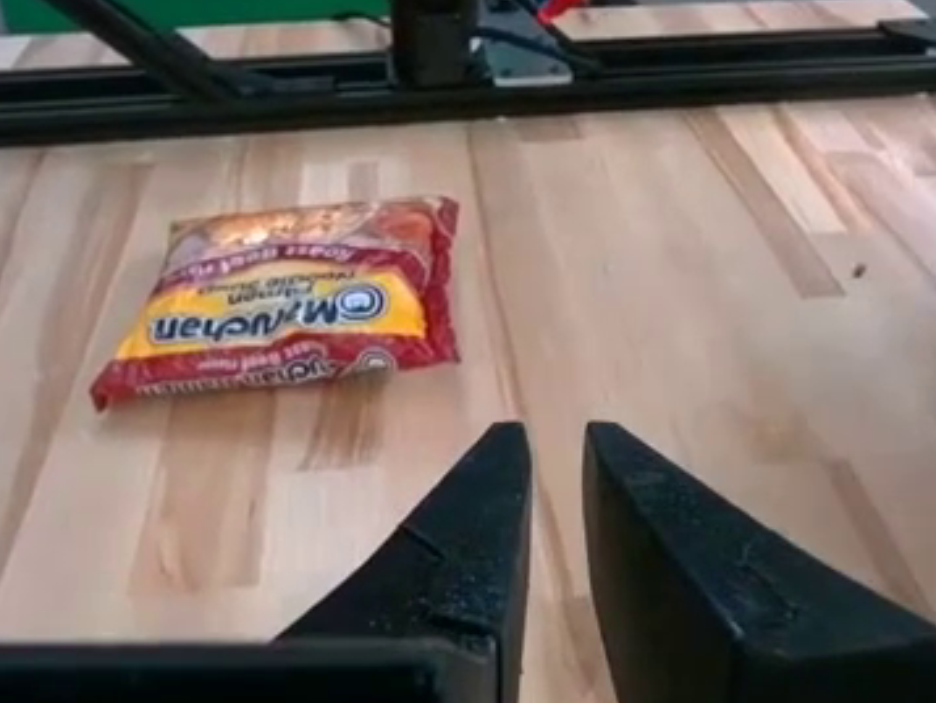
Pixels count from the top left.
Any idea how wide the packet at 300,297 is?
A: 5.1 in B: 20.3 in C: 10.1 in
A
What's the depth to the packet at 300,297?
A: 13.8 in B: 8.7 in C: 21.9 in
A
